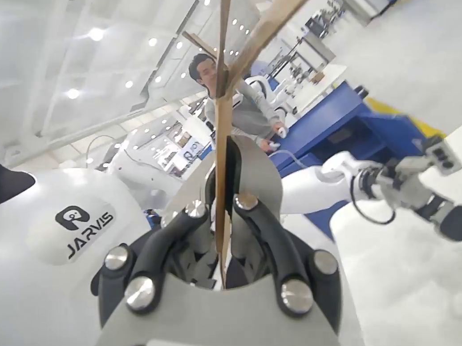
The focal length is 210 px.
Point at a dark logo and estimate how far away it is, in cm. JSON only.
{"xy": [73, 214], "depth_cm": 24.5}
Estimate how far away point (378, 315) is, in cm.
41.0
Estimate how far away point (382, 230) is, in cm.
54.3
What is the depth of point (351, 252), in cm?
57.0
